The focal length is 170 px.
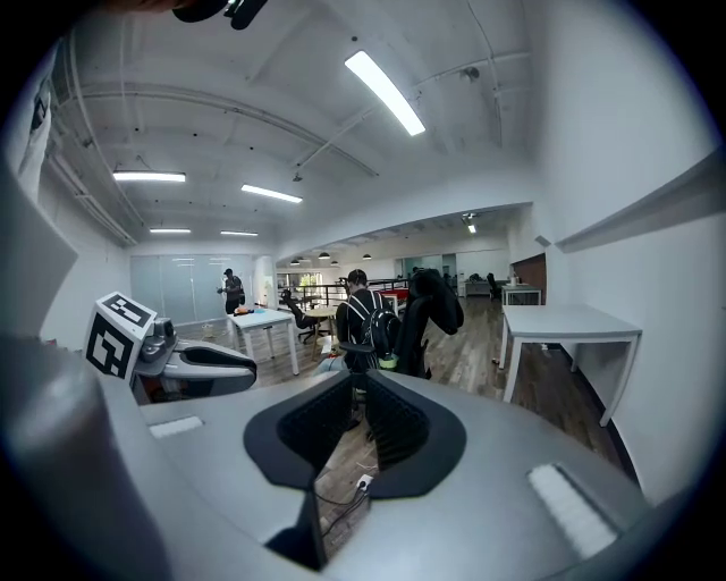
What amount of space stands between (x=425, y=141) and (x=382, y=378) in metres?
3.51

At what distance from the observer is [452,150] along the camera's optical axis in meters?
2.29

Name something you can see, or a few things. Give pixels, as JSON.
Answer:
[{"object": "strip", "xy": [363, 482]}]

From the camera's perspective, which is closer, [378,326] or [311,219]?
[378,326]

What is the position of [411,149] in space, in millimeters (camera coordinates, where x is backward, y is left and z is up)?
(-2533, -880, 2484)

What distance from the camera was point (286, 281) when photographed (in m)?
5.06

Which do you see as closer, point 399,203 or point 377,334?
point 377,334

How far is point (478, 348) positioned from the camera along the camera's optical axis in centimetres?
219.8

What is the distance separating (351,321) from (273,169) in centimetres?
373.1

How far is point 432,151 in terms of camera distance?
2.51m

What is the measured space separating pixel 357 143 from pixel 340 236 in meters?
2.08

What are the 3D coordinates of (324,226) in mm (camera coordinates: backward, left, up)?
(-4313, 989, 1593)

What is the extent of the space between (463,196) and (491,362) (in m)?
2.51

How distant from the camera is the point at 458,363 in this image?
1.90 metres

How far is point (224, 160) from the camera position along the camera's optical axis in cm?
229.7

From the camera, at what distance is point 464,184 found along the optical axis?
2.32 meters

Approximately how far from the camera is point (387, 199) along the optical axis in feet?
10.52
